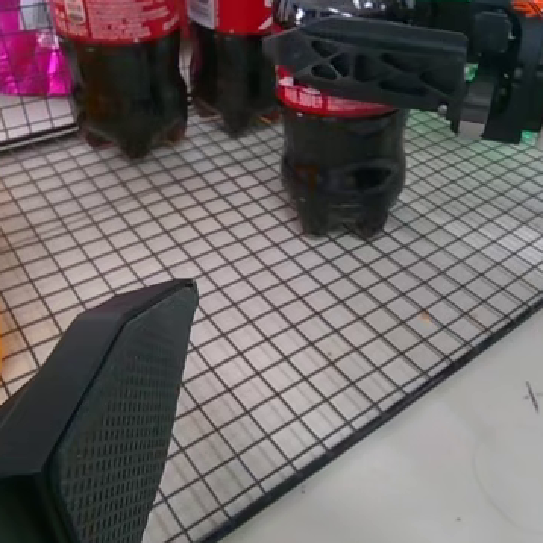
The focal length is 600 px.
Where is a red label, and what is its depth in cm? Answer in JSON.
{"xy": [96, 8], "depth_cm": 27.7}
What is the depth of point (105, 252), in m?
0.272
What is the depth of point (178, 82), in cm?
32.6
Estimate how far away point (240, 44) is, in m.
0.319
